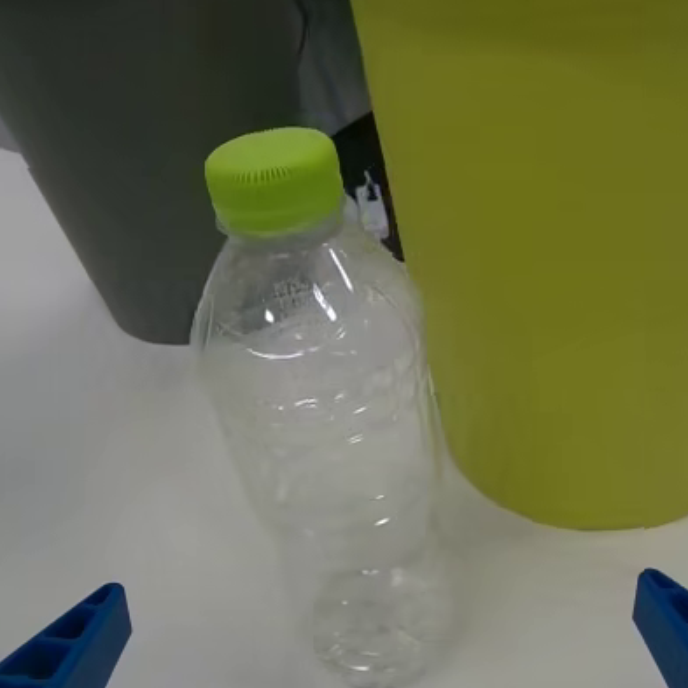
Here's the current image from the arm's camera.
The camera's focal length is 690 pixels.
What's the camera's distance to the green bin in centimeters? I'd estimate 20.4 cm.
how wide would u say the plastic bottle is
Measure in centimeters. I'd say 5.8 cm.
Distance of the plastic bottle from the lens in centimeters? About 17.6 cm from the camera.
